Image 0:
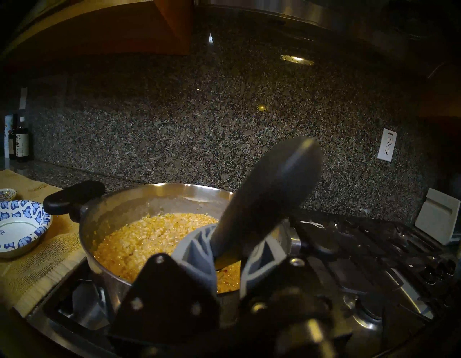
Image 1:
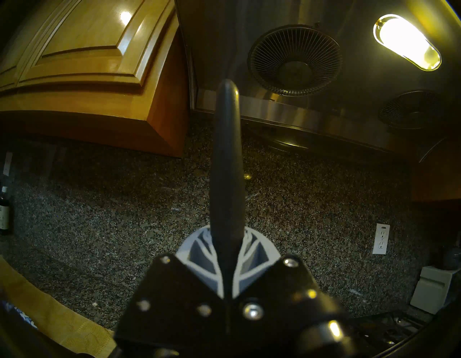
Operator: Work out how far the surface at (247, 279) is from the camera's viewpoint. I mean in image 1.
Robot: About 0.071 m.
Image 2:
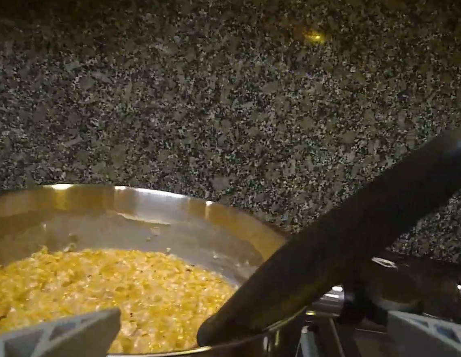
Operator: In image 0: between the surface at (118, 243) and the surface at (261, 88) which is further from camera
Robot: Probably the surface at (261, 88).
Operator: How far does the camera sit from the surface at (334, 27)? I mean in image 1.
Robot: The camera is 0.249 m from the surface at (334, 27).
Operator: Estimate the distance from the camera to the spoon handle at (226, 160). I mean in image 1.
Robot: Close to 0.098 m.
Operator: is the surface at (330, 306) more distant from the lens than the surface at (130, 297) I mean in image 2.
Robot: No.
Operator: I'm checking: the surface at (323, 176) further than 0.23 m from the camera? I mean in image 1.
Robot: Yes.
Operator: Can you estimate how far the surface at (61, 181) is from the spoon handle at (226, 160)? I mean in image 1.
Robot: Best guess: 0.750 m.
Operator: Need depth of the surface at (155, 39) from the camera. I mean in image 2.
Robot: I'd say 0.607 m.
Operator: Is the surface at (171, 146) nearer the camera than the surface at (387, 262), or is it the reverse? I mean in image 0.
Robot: The surface at (387, 262) is in front.
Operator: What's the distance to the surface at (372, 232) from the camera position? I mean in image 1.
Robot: The camera is 0.556 m from the surface at (372, 232).
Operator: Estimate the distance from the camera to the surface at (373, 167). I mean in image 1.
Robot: Approximately 0.585 m.
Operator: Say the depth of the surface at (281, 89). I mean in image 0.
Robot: 0.542 m from the camera.
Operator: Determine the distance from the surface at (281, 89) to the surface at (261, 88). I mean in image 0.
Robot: About 0.062 m, straight-line.
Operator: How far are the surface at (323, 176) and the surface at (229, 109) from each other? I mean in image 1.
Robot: Roughly 0.574 m in a straight line.
